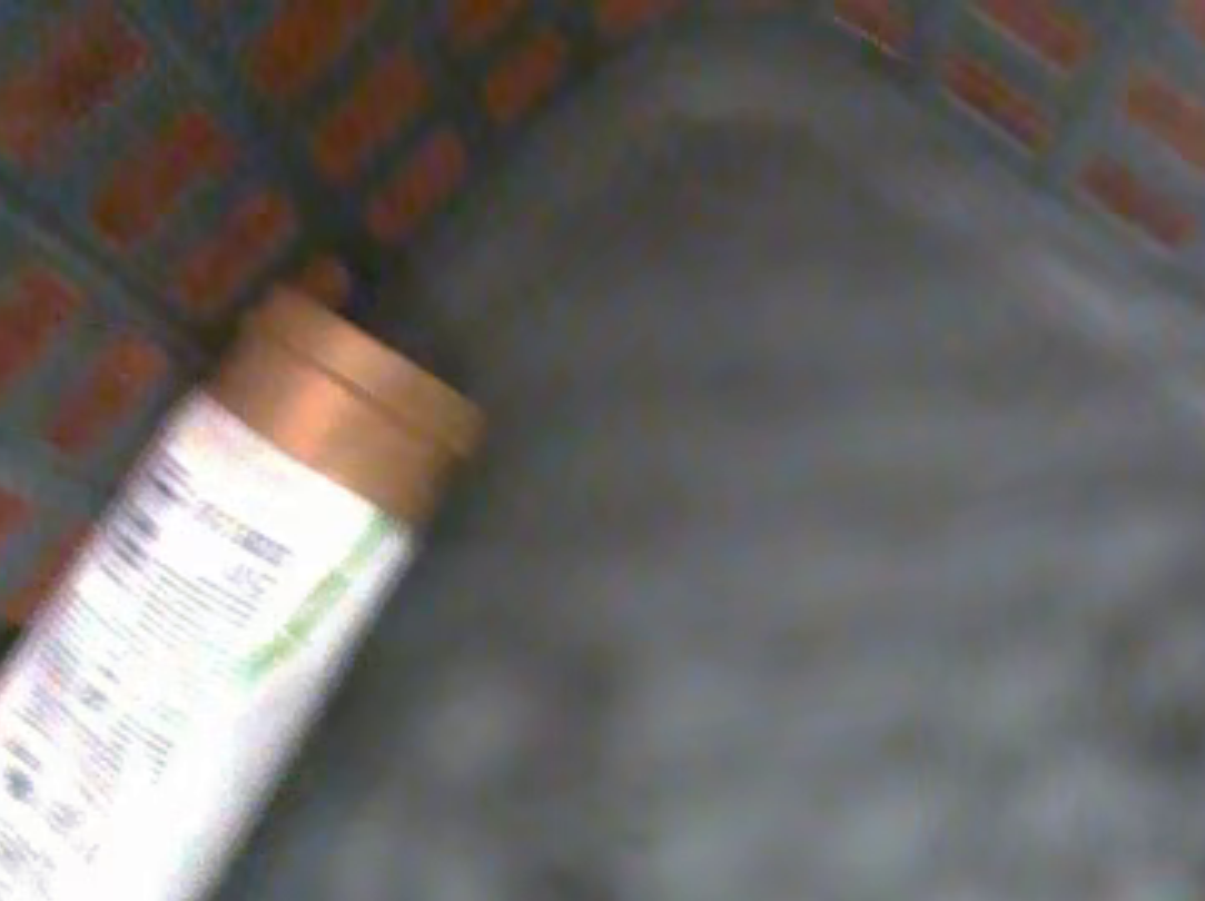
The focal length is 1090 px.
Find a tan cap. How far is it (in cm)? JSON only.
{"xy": [318, 385], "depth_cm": 21.1}
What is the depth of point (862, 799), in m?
0.225
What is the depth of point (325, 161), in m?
0.209
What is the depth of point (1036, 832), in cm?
22.1
